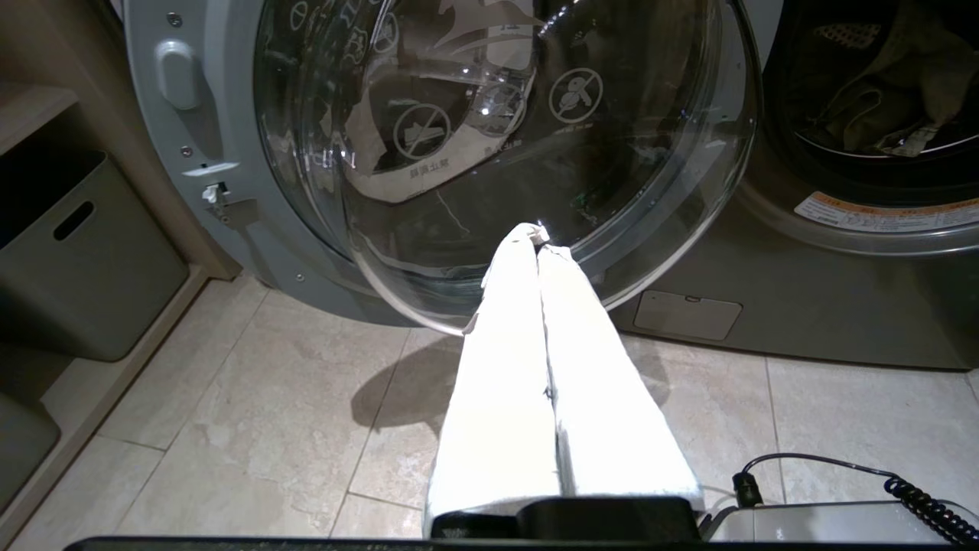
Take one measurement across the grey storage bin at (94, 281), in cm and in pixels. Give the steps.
True size: about 36.7 cm
Edges: (94, 151), (94, 358)
Size in the image = 358 - 151 = 207 px
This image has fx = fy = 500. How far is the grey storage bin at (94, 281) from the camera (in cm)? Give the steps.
Depth = focal length * true size / size in the image = 500 * 36.7 / 207 = 88.6 cm
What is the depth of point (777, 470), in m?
0.781
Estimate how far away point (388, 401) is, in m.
0.891
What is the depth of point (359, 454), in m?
0.833
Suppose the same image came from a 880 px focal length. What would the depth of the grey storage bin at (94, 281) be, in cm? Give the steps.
Depth = focal length * true size / size in the image = 880 * 36.7 / 207 = 156.0 cm
